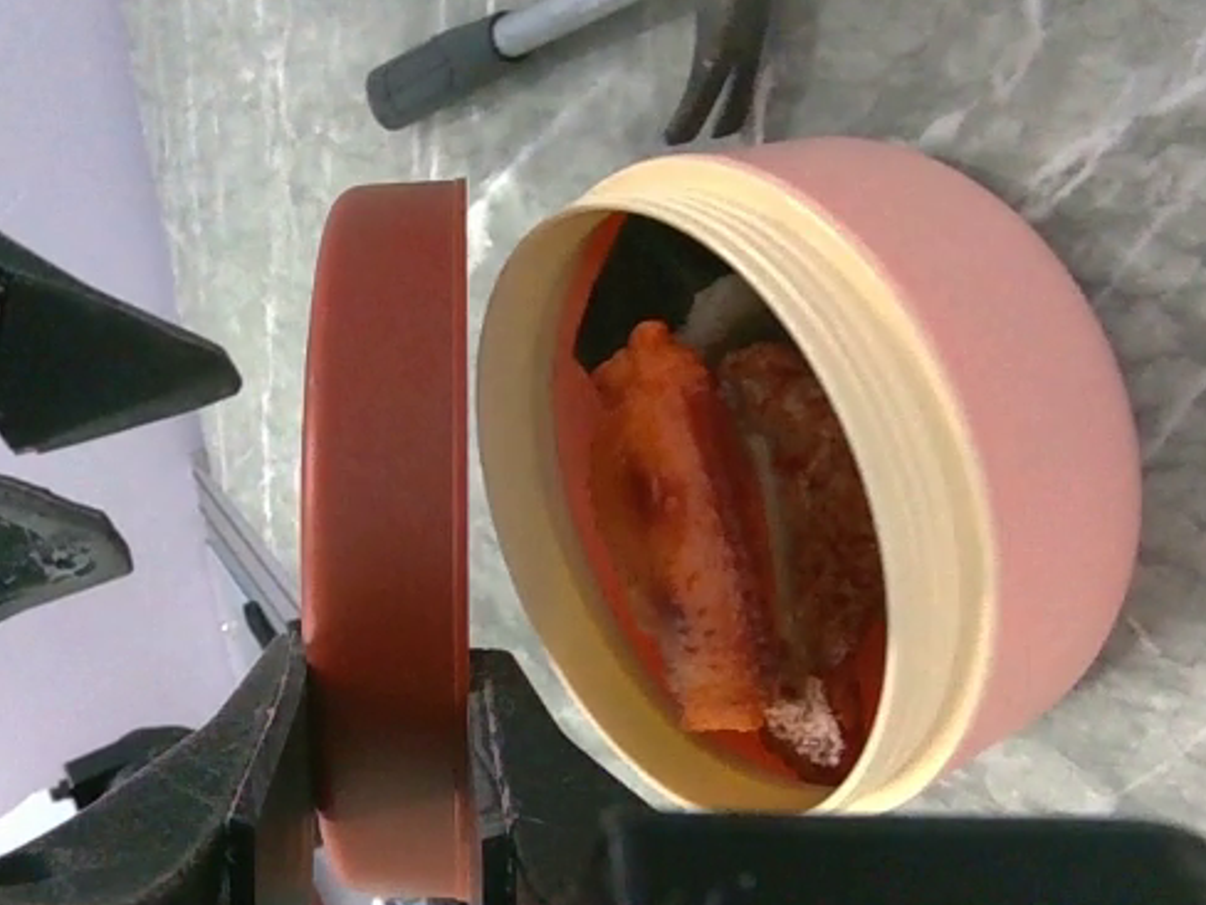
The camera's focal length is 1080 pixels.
What would you say the width of the dark red lid is (centimeters)? No need to be exact.

2

Compute the depth of the dark red lid in camera coordinates. I need it in centimeters. No need to be exact.

12

how long is the thing, the dark red lid
I need it in centimeters. No need to be exact.

9

